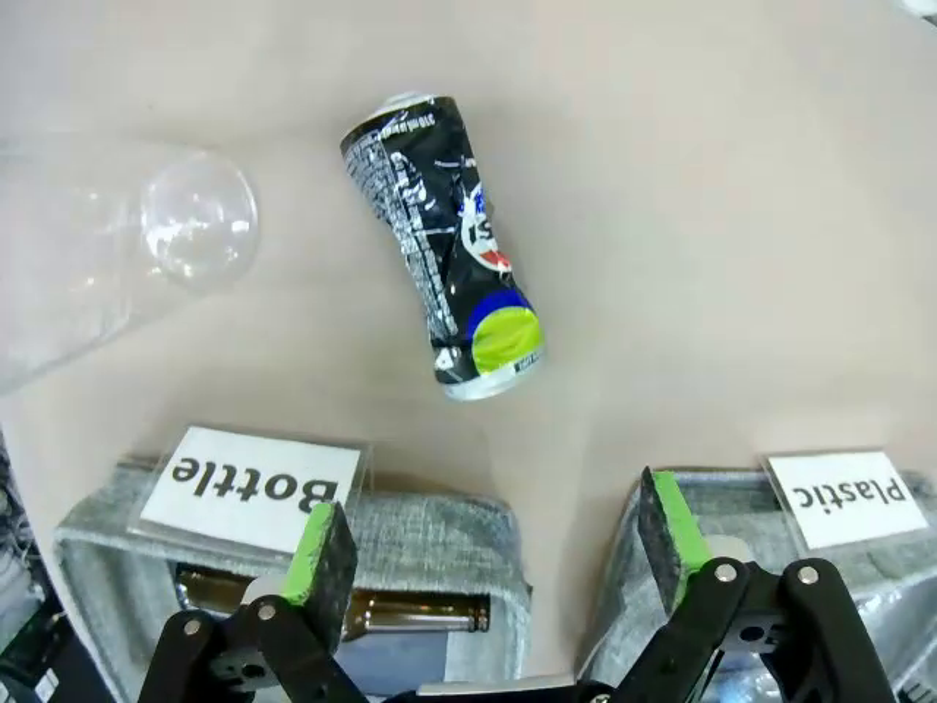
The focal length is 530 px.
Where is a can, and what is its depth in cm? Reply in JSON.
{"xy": [448, 248], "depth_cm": 21.8}
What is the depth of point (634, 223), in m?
0.263
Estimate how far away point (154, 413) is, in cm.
29.5
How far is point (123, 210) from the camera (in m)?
0.259
